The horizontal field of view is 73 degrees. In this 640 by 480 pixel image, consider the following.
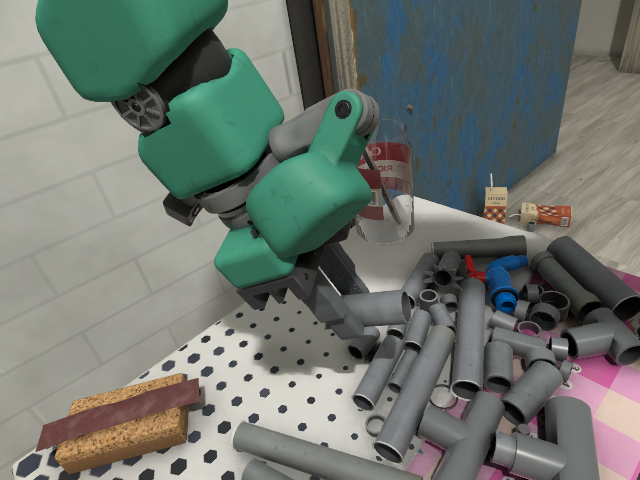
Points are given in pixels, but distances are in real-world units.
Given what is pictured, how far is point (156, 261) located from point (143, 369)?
0.199m

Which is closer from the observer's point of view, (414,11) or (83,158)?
(83,158)

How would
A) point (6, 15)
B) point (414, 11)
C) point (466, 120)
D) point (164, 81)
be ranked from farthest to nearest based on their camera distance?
point (466, 120), point (414, 11), point (6, 15), point (164, 81)

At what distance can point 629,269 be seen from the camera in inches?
34.71

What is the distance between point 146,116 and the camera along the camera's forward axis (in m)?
0.227

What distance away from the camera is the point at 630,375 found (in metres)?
0.399

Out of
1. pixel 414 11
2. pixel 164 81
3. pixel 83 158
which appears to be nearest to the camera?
pixel 164 81

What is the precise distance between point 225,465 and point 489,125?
35.02 inches

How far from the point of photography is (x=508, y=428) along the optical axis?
37.5 centimetres

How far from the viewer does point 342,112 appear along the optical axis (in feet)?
0.743

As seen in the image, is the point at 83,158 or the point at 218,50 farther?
the point at 83,158

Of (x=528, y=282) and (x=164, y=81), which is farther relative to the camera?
(x=528, y=282)

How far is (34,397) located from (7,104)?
41.3 centimetres

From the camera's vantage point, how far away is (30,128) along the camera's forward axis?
1.672 feet

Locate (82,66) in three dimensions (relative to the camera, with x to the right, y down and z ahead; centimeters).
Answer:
(-11.6, -8.4, 21.1)

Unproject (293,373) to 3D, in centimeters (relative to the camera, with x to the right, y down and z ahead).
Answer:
(-2.8, 13.9, 45.2)

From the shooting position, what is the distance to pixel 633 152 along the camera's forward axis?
1261mm

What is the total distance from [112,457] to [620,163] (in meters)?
1.387

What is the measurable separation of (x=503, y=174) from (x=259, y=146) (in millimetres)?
1020

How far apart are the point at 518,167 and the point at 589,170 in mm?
224

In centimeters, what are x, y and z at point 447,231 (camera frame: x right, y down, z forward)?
(18.1, -1.2, 61.7)

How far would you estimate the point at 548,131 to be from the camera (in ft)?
4.017

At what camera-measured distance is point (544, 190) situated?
116.6 centimetres
